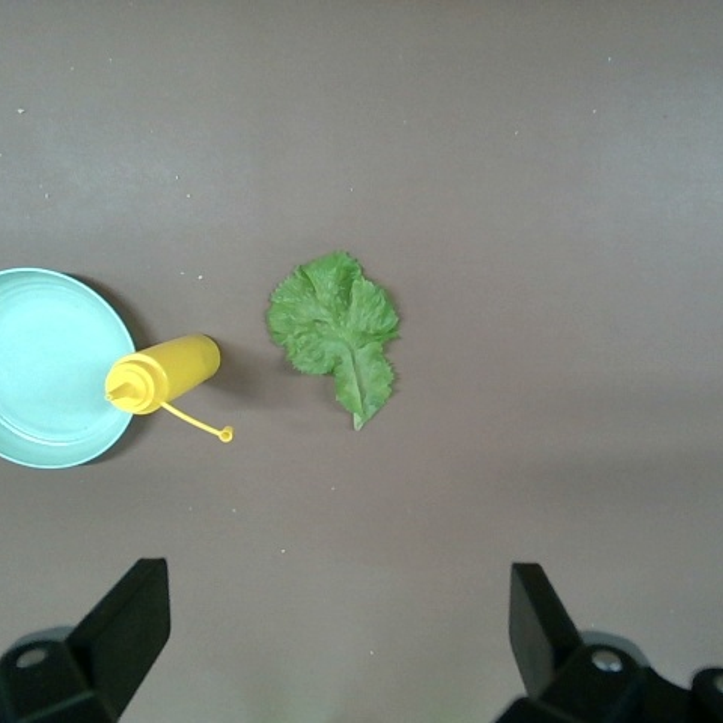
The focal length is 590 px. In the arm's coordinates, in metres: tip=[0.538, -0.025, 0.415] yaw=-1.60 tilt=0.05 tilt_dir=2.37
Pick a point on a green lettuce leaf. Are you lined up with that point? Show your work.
Green lettuce leaf: pixel (330, 317)
Spot straight below the gripper: (381, 361)
Offset right in the picture ≈ -0.048 m
Offset up in the picture ≈ 0.044 m
Picture right, in the arm's axes = (cos(yaw), sin(yaw)) = (cos(-1.60), sin(-1.60)) = (-0.029, -1.000)
Picture up, in the arm's axes = (-sin(yaw), cos(yaw)) = (1.000, -0.029)
Move = offset right * picture right + offset up * picture up = -0.048 * (-0.029, -1.000) + 0.044 * (1.000, -0.029) = (0.045, 0.047) m
New position = tip + move = (0.538, -0.025) + (0.045, 0.047) = (0.583, 0.022) m
Length of the move = sqrt(0.045^2 + 0.047^2) = 0.065 m
Lined up (within 0.02 m)? 0.065 >= 0.02, so no
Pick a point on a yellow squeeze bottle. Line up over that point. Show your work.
Yellow squeeze bottle: pixel (154, 375)
Spot straight below the gripper: (381, 361)
Offset right in the picture ≈ -0.167 m
Offset up in the picture ≈ 0.010 m (measured parallel to the ground, though from here the point appears below the landing spot)
Picture right, in the arm's axes = (cos(yaw), sin(yaw)) = (cos(-1.60), sin(-1.60)) = (-0.029, -1.000)
Picture up, in the arm's axes = (-sin(yaw), cos(yaw)) = (1.000, -0.029)
Move = offset right * picture right + offset up * picture up = -0.167 * (-0.029, -1.000) + 0.010 * (1.000, -0.029) = (0.015, 0.167) m
New position = tip + move = (0.538, -0.025) + (0.015, 0.167) = (0.553, 0.142) m
Length of the move = sqrt(0.015^2 + 0.167^2) = 0.168 m
Lined up before moving (within 0.02 m)? 0.168 >= 0.02, so no
